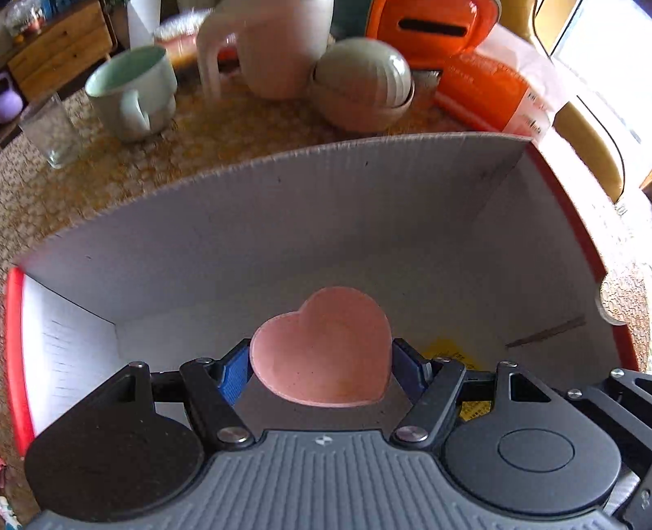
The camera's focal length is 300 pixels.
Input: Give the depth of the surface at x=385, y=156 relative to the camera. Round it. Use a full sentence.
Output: The distance from the camera to the surface at x=385, y=156 comes out to 12 centimeters.
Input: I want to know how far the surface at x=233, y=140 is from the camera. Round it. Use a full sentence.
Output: Measured from the camera, the surface at x=233, y=140 is 25 centimeters away.
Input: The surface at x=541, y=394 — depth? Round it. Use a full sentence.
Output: The depth of the surface at x=541, y=394 is 6 centimeters.
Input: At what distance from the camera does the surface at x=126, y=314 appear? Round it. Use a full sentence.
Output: The image puts the surface at x=126, y=314 at a depth of 17 centimeters.
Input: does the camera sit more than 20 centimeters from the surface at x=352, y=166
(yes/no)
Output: No.
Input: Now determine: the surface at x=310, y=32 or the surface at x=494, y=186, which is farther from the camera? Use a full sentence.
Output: Comparing the surface at x=310, y=32 with the surface at x=494, y=186, the object at greater depth is the surface at x=310, y=32.
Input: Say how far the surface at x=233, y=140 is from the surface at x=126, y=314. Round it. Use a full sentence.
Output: Going straight from the surface at x=233, y=140 to the surface at x=126, y=314 covers 17 centimeters.
